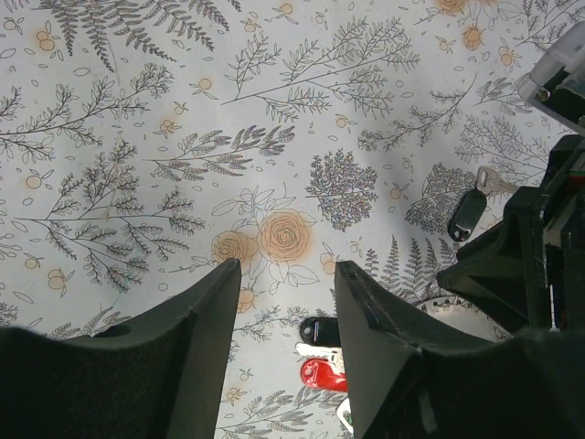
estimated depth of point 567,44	13.6 cm
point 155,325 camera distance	8.0 cm
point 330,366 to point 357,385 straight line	17.4 cm
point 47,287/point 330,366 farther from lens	Point 330,366
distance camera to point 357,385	11.3 cm
